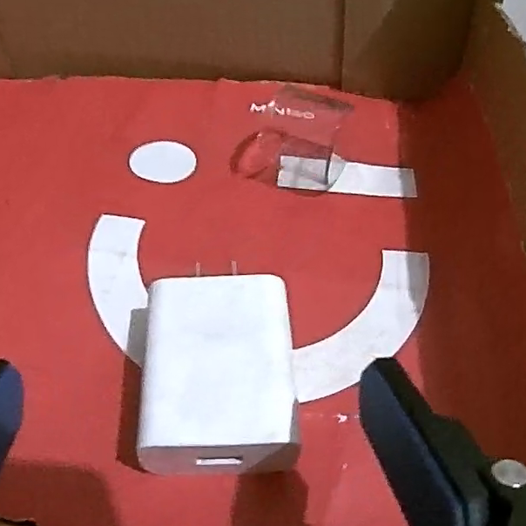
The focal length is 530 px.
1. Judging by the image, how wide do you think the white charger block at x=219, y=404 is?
about 4.2 cm
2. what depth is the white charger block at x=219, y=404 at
about 13.8 cm
